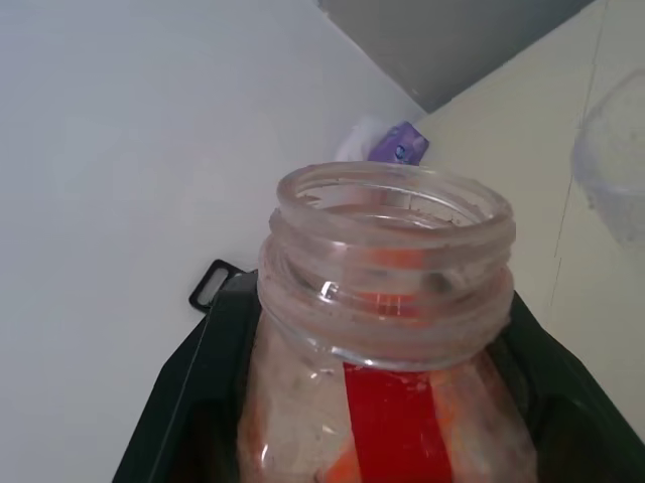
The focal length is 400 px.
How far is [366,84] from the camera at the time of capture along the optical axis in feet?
2.77

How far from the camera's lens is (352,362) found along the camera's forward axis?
0.06 m

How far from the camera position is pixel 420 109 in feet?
2.95

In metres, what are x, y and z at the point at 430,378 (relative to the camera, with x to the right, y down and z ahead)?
(0.017, 0.021, 0.062)

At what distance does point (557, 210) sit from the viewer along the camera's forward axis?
35.5 centimetres

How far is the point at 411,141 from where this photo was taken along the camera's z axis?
2.281 feet

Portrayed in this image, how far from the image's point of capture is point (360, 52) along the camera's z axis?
2.778ft

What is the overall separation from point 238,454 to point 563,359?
0.183 ft

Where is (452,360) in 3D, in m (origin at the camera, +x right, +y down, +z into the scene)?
(0.021, 0.019, 0.064)

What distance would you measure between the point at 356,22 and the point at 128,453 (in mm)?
908

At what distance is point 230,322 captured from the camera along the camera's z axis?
2.67 inches

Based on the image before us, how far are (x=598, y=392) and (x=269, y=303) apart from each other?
0.06 metres

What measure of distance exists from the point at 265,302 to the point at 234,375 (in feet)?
0.04

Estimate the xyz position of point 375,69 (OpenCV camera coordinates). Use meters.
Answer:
(0.116, -0.376, 0.857)

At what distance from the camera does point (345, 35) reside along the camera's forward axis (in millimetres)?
833

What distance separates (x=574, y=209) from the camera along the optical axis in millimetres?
340
